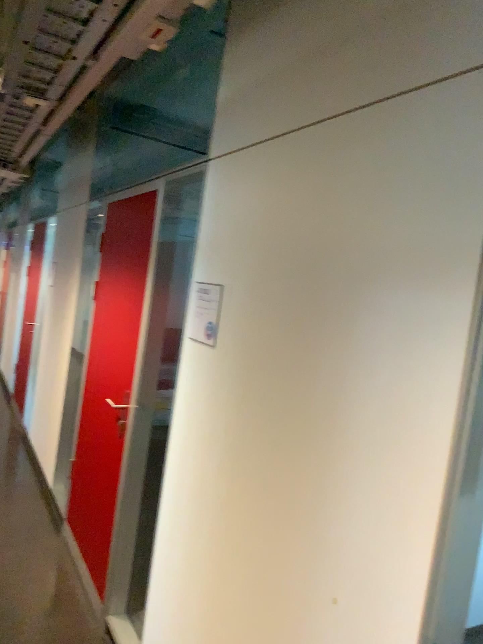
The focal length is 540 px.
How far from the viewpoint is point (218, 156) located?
1873mm

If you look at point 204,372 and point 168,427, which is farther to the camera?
point 168,427

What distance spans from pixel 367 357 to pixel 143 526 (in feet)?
5.50

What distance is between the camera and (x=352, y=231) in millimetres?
1211

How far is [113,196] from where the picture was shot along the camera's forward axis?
295 cm

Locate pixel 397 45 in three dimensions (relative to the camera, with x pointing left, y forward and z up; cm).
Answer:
(-33, 114, 57)

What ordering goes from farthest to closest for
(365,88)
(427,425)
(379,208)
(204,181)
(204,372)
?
(204,181) → (204,372) → (365,88) → (379,208) → (427,425)

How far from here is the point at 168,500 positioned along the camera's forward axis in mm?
1944

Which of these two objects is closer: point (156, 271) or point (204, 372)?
point (204, 372)

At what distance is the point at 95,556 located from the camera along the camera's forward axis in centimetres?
268

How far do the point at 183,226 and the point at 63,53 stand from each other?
0.91 metres

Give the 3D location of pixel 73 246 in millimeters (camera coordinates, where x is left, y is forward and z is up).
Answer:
(1274, 4070, 520)

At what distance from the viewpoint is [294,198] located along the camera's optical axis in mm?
1427

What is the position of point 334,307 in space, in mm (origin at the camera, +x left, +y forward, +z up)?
(-218, 1240, 19)

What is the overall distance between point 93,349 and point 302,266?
2.00m

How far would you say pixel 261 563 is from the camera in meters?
1.39

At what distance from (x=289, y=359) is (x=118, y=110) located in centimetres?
314

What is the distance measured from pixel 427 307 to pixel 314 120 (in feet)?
2.05

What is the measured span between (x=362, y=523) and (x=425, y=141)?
779mm

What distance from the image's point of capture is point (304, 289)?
135 cm

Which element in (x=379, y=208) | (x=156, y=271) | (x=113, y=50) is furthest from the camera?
(x=156, y=271)

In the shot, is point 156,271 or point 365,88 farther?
point 156,271

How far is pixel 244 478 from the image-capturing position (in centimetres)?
150
